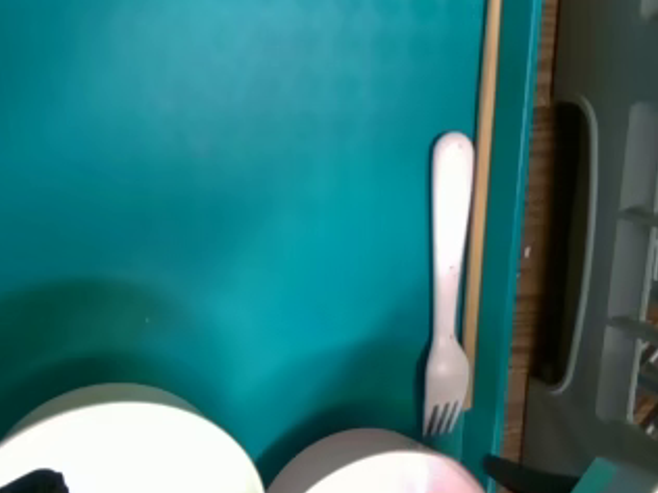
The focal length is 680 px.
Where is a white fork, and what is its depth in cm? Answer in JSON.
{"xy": [452, 150], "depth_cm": 31.9}
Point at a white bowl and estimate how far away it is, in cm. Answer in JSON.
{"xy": [157, 471], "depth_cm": 30.2}
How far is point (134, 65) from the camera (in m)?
0.26
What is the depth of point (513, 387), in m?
0.38
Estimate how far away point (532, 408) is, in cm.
38.7
